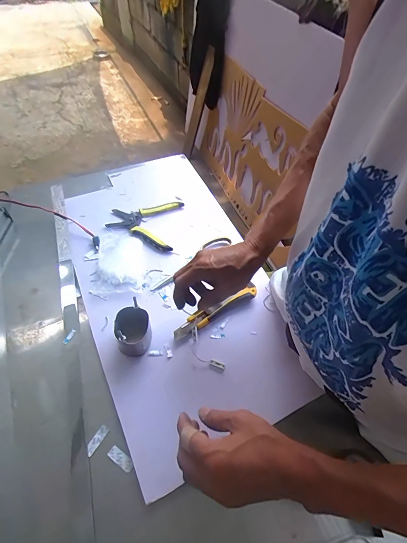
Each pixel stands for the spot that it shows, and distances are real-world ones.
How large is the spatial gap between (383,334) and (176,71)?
2.426m

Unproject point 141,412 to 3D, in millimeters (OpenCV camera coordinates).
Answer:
(-91, 207, 438)

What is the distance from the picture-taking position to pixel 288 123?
4.376 feet

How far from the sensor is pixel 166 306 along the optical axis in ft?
1.763

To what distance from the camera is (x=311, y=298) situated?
1.049 ft

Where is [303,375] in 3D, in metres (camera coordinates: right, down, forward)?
(0.155, 0.161, 0.460)

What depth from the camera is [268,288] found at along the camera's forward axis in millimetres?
556

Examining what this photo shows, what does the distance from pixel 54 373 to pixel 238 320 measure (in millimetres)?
313

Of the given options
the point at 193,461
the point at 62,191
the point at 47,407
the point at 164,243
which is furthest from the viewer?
the point at 62,191

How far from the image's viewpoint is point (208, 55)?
62.00 inches

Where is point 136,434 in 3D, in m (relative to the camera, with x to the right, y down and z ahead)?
(-0.094, 0.230, 0.423)

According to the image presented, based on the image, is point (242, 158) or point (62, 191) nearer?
point (62, 191)

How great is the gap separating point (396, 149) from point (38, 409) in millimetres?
532

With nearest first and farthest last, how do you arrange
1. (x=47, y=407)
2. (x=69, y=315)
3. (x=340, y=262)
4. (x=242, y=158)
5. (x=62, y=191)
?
(x=340, y=262)
(x=47, y=407)
(x=69, y=315)
(x=62, y=191)
(x=242, y=158)

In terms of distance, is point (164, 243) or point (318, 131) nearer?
point (318, 131)

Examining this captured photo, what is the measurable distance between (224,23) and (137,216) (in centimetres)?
132.8

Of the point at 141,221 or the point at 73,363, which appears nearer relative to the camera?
the point at 73,363

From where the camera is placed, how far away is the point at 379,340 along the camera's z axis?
0.234 metres

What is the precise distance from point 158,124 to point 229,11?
1.200 meters

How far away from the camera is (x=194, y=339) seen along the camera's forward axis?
1.614 feet

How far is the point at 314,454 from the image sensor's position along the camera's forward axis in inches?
11.17

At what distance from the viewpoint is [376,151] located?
203mm

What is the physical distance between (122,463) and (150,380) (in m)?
0.111
